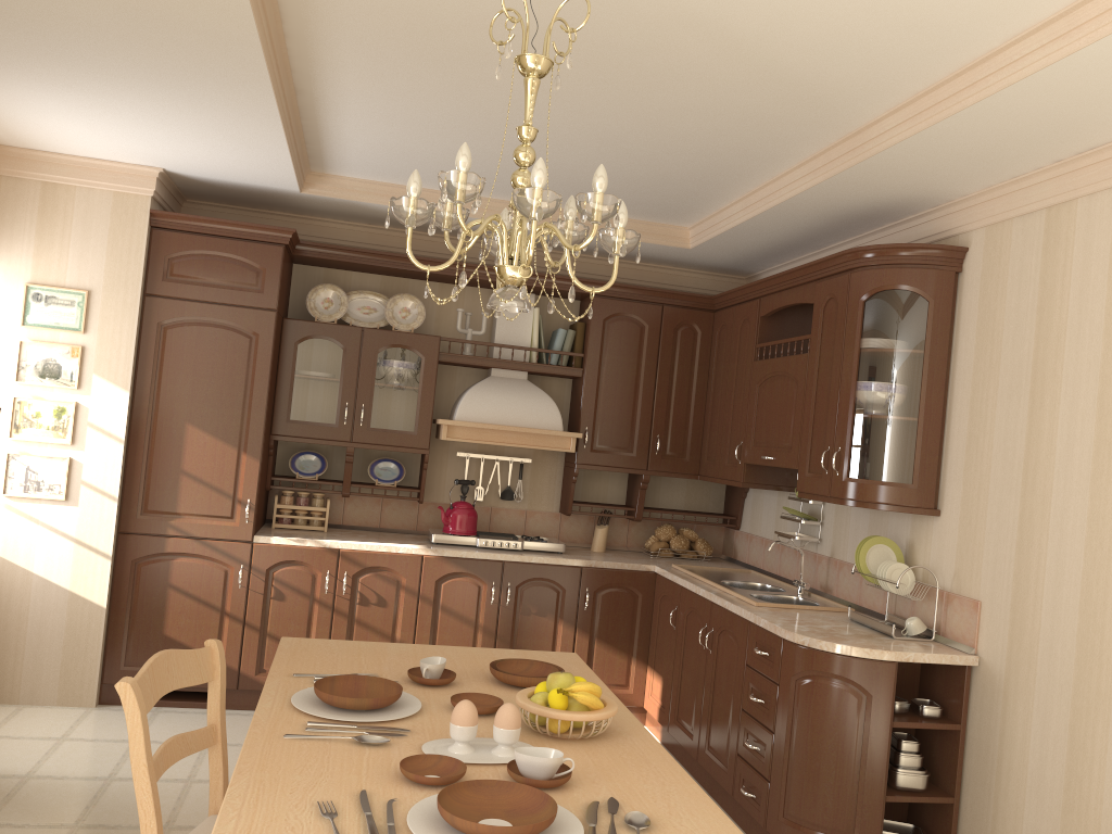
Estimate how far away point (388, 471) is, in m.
5.139
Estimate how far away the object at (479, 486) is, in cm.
538.1
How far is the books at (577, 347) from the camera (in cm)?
539.4
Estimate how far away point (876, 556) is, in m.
3.760
